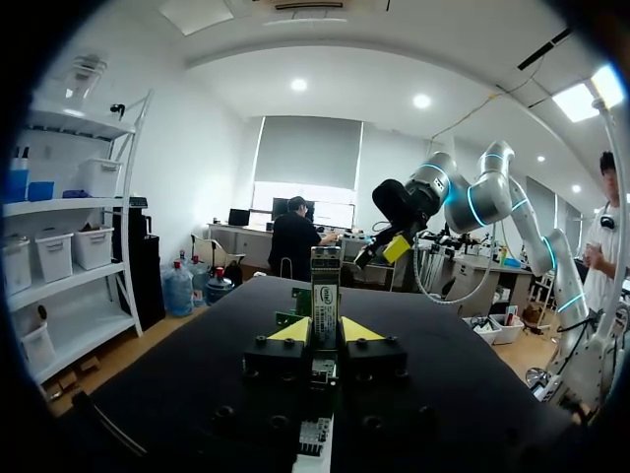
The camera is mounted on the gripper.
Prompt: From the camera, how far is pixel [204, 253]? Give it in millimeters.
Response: 1911 mm

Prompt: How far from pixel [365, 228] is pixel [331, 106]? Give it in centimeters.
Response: 188.5 cm

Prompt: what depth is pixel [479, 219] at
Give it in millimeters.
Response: 364 mm

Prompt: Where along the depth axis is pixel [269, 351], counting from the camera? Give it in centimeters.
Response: 7.4 cm

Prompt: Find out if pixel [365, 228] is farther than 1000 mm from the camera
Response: Yes

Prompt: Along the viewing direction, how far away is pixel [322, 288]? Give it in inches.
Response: 4.4 in

